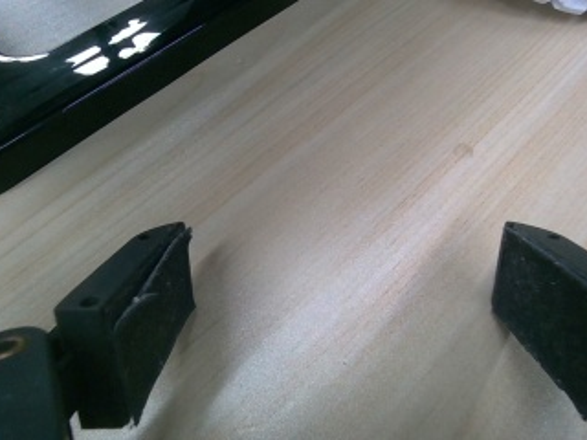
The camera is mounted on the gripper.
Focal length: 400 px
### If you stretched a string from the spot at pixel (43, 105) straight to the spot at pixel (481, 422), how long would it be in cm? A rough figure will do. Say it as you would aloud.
Fifteen centimetres.

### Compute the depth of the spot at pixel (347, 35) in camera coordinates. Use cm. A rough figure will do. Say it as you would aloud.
Fifteen centimetres.

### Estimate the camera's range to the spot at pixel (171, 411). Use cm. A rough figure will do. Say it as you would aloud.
Nine centimetres.

